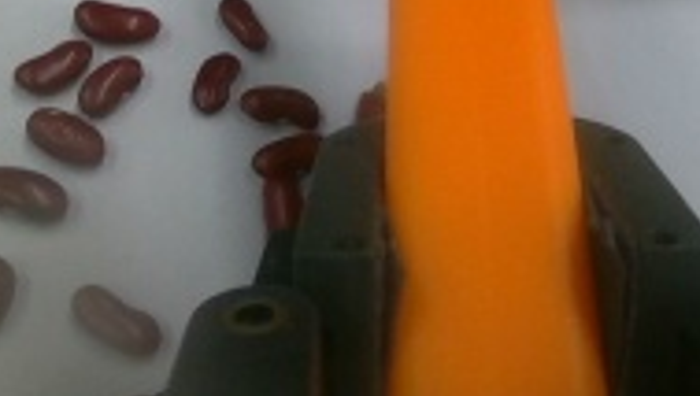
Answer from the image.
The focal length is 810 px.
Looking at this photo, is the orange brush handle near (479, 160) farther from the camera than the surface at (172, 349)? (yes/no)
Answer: No.
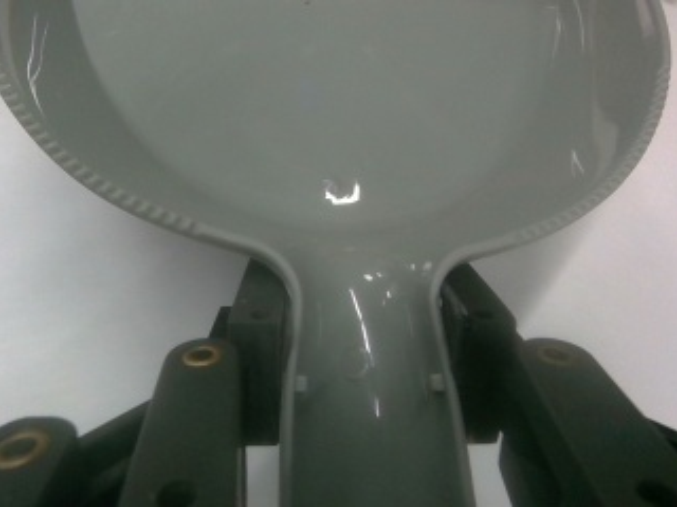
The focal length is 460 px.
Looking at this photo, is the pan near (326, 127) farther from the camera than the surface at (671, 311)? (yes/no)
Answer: No.
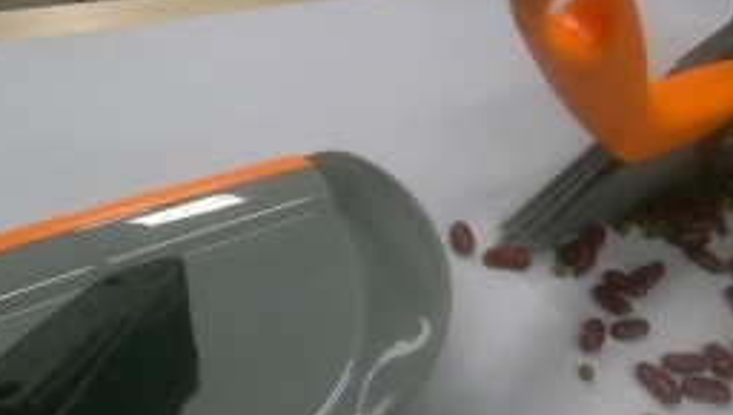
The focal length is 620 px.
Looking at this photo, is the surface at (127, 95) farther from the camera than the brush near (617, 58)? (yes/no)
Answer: Yes.
